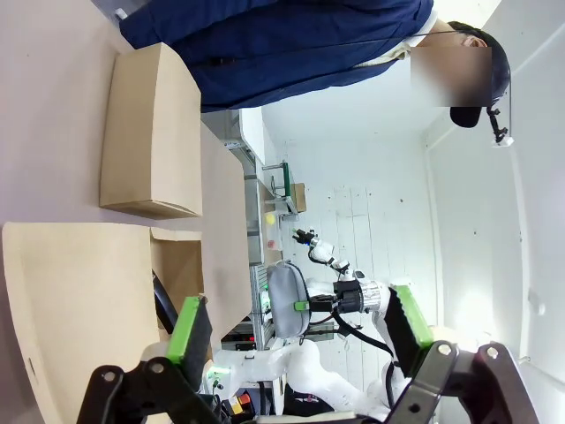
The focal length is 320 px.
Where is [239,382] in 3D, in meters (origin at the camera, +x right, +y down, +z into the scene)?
(-0.149, 0.579, 1.015)

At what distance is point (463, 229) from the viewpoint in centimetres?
271.5

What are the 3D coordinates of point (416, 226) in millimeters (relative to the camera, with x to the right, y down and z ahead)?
(1523, 113, 3430)

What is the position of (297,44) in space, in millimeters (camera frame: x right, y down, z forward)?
(30, -346, 582)

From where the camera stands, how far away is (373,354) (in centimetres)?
336.3

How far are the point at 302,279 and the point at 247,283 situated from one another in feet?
1.335

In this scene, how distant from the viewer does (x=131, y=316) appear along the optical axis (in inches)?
12.17

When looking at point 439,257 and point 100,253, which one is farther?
point 439,257

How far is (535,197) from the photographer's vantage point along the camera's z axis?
63.60 inches

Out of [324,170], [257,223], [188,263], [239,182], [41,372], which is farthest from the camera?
[324,170]

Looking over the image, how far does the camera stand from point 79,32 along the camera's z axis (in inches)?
12.57

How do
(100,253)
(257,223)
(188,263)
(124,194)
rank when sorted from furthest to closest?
(257,223) > (188,263) > (124,194) > (100,253)

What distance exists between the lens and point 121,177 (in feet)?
1.250

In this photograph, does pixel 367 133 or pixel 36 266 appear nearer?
pixel 36 266

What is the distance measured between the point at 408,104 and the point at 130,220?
3.120 metres

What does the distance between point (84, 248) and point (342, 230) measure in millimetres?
3417

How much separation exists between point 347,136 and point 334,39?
317.7cm

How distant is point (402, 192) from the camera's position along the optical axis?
3.497m

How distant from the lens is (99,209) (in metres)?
0.385

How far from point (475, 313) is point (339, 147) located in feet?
7.669

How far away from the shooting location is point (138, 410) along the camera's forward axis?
81mm

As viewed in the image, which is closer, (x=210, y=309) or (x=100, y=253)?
(x=100, y=253)

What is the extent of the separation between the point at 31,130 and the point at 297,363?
0.963 meters
